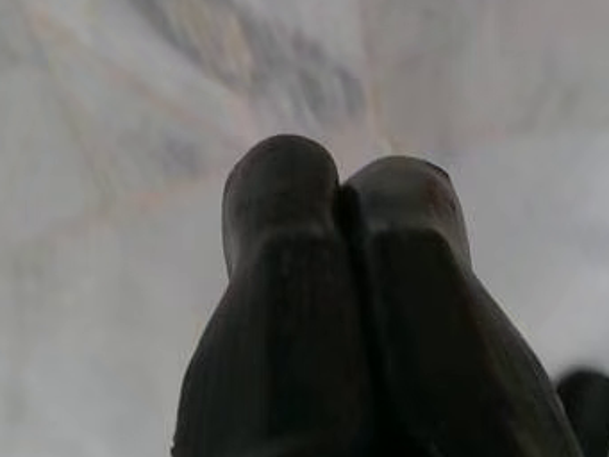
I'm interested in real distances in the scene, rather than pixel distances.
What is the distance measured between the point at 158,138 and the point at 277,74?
122 millimetres

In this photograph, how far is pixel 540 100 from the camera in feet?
2.249

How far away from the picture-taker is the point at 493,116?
0.678 meters

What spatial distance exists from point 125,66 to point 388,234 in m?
0.604

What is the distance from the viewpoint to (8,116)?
62.3cm

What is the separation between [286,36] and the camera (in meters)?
0.654

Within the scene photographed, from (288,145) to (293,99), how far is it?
0.564 metres

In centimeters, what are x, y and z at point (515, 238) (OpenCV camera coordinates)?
(19.0, 0.8, 67.8)

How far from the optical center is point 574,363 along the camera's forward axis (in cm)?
68.2

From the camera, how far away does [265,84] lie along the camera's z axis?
0.650m

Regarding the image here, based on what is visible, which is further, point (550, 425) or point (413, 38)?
point (413, 38)

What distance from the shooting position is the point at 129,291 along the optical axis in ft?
2.075

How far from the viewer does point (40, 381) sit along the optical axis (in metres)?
0.624

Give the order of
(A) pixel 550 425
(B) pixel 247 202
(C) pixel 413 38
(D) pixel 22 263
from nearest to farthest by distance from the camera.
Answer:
(A) pixel 550 425, (B) pixel 247 202, (D) pixel 22 263, (C) pixel 413 38

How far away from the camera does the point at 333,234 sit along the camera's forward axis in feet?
0.256

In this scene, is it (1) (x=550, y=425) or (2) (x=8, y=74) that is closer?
(1) (x=550, y=425)

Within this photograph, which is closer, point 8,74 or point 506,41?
point 8,74

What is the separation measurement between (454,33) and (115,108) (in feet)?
1.052

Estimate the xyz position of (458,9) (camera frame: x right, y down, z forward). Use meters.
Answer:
(0.143, -0.206, 0.678)

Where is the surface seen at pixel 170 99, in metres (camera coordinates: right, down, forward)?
(-0.122, -0.116, 0.639)

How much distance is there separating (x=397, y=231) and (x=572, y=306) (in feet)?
2.152

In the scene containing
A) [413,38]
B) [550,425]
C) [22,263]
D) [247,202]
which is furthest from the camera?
[413,38]

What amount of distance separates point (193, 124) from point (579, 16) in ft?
1.262
